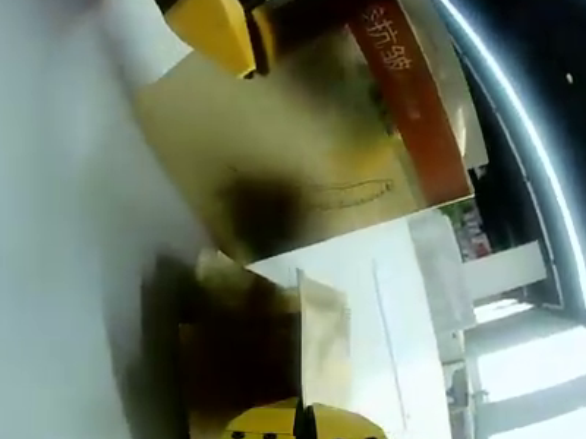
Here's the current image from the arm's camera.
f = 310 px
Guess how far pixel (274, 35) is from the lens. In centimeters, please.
That's 12.4 centimeters.
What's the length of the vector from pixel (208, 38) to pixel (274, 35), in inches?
1.2 inches or so.
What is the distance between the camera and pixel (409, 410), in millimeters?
The camera is 437 millimeters from pixel (409, 410).
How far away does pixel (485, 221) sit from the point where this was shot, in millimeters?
I'd estimate 5301 millimeters.
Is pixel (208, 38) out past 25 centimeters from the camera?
nope
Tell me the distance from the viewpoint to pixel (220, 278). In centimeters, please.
That's 15.8 centimeters.
